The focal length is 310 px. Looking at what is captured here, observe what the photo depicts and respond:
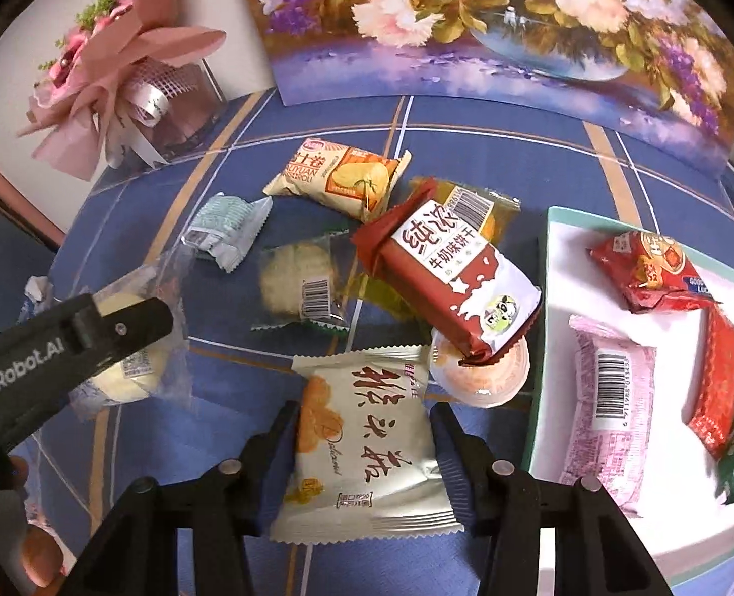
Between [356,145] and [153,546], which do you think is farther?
[356,145]

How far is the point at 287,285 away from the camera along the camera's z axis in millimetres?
185

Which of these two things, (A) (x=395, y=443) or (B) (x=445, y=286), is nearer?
(A) (x=395, y=443)

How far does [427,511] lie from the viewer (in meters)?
0.083

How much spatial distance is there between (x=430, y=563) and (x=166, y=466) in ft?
0.639

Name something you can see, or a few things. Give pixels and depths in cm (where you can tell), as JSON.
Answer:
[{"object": "green-edged cookie packet", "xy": [299, 284], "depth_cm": 18.4}, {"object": "pink packet", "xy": [609, 415], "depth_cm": 10.3}, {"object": "orange jelly cup", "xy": [483, 379], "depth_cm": 12.7}, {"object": "flower painting", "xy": [509, 37]}, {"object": "yellow roll packet", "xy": [337, 178], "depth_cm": 20.1}, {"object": "dark red biscuit pack", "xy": [451, 274], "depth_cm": 12.0}]

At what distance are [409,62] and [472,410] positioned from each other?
0.326m

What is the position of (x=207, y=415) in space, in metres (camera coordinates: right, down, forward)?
(-0.111, 0.079, 0.181)

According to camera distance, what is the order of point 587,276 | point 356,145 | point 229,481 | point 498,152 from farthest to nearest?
point 356,145 > point 498,152 > point 587,276 > point 229,481

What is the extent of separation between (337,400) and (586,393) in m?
0.120

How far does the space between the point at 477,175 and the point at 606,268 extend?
12.0 cm

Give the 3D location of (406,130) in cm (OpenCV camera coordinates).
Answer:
(3.8, -15.9, 26.0)

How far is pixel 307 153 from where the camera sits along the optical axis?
213 mm

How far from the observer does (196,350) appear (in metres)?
0.205

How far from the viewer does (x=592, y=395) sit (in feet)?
0.375

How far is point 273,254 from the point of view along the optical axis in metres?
0.197

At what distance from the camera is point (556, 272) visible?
0.173 m

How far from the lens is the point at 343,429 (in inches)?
3.93
